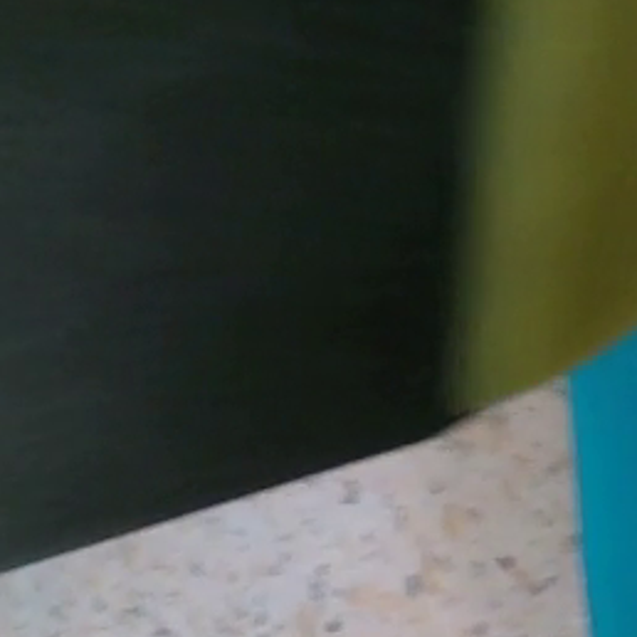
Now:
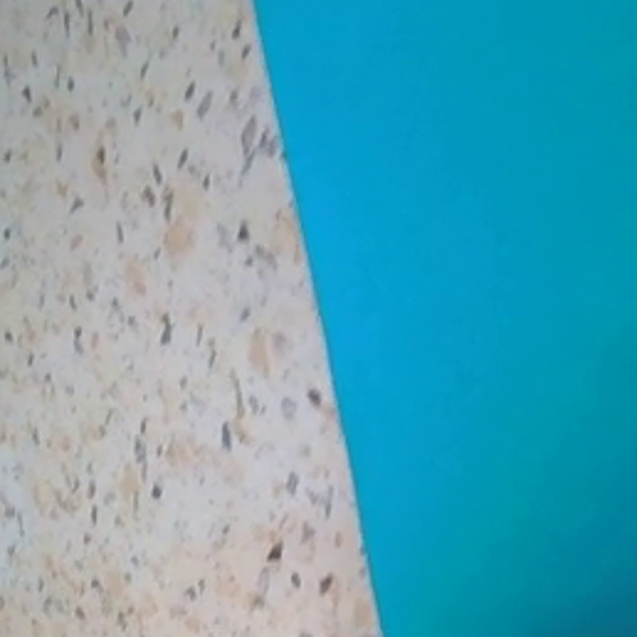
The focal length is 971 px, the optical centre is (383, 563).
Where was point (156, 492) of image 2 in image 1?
[334, 626]
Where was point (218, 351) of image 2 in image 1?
[406, 516]
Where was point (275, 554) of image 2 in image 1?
out of view
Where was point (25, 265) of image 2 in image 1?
hidden
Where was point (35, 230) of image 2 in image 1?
hidden
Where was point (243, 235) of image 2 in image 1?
hidden
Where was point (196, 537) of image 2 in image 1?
out of view
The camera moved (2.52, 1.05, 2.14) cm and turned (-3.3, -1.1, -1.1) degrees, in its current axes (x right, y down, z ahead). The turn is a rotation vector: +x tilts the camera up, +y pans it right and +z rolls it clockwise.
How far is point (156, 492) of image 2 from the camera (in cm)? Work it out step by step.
Same point in image 1: (334, 626)
Lens distortion: small
Without the rotation = (334, 626) rotated by (3.3, 1.1, 1.1) degrees = (352, 569)
Parallax in x = 352 - 156 = 196 px
Pixels from centre = 352 - 383 = -31 px
Depth = (focal length * move right - pixels from centre * move ahead) / parallax = (971 * 2.52 - (-31) * 2.14) / 196 = (2446.92 - (-66.34)) / 196 = 2513.26 / 196 = 12.8 cm
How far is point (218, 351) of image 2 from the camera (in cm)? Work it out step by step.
Same point in image 1: (406, 516)
Lens distortion: small
Without the rotation = (406, 516) rotated by (3.3, 1.1, 1.1) degrees = (426, 460)
Parallax in x = 426 - 218 = 208 px
Pixels from centre = 426 - 383 = 43 px
Depth = (focal length * move right - pixels from centre * move ahead) / parallax = (971 * 2.52 - 43 * 2.14) / 208 = (2446.92 - 92.02) / 208 = 2354.9 / 208 = 11.3 cm
